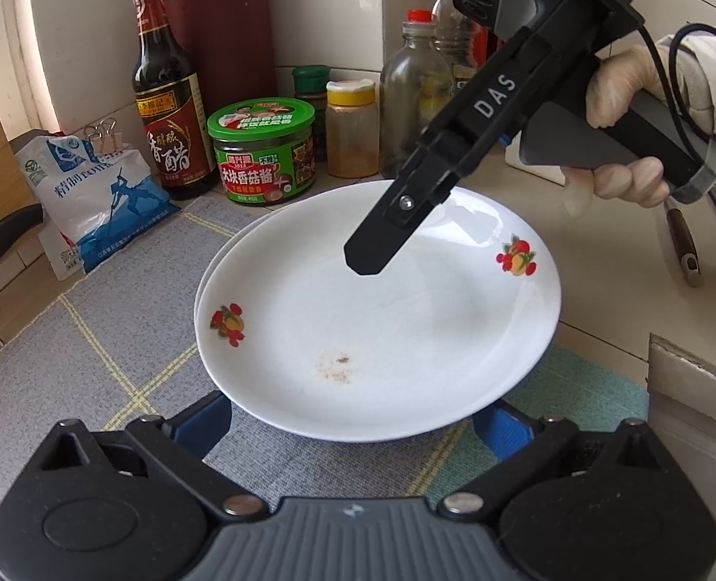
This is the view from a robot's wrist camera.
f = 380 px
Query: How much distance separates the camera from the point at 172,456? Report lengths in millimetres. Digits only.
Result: 72
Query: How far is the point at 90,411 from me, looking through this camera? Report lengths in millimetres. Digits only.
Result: 184
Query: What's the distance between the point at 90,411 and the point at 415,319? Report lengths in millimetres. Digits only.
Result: 206
